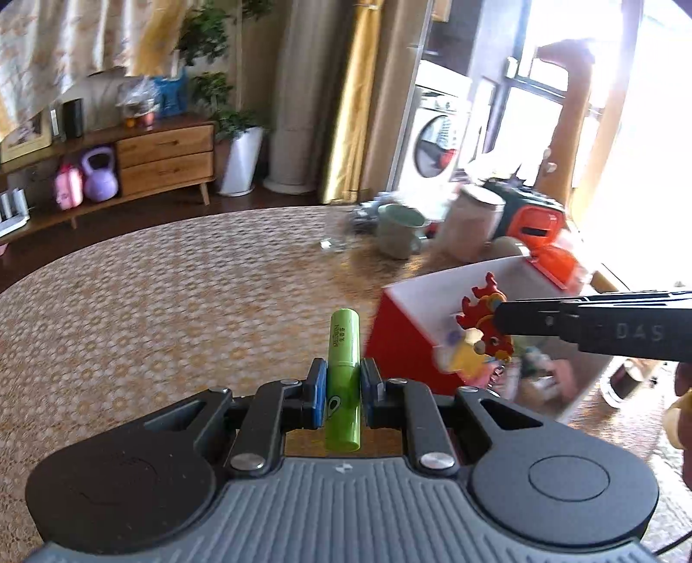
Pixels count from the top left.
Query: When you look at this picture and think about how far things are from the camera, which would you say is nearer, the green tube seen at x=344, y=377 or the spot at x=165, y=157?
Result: green tube seen at x=344, y=377
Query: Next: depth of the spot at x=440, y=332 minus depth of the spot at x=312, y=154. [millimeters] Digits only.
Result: -1285
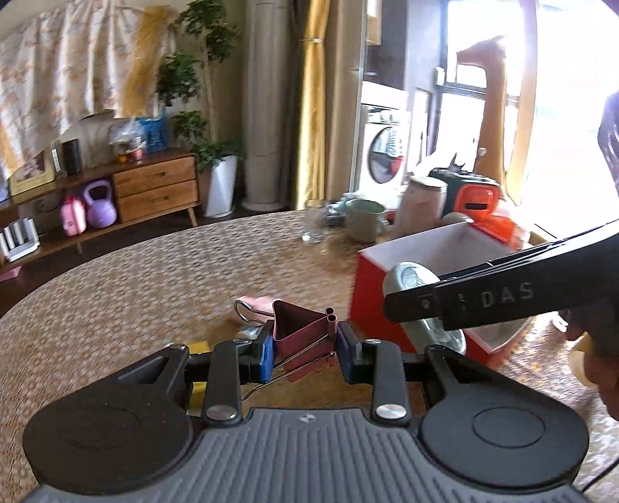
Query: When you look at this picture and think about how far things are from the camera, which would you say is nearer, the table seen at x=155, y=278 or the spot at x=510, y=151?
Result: table seen at x=155, y=278
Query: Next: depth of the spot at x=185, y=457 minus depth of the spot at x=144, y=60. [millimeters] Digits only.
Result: -1177
